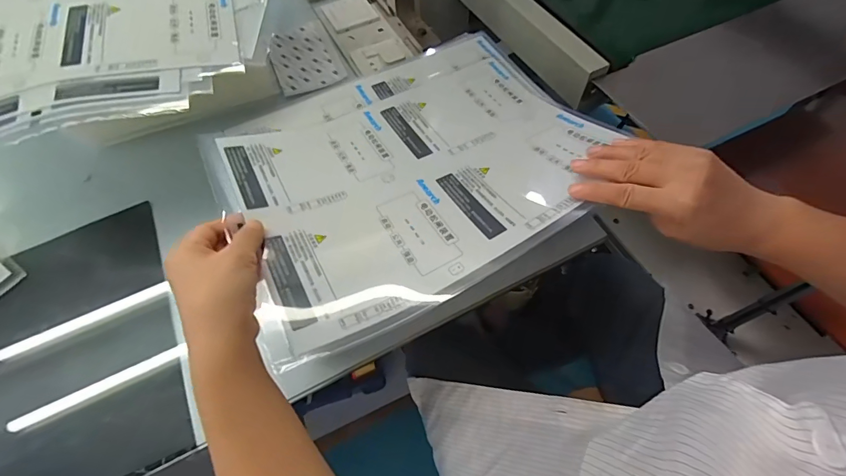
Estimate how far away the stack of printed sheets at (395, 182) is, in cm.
42.6
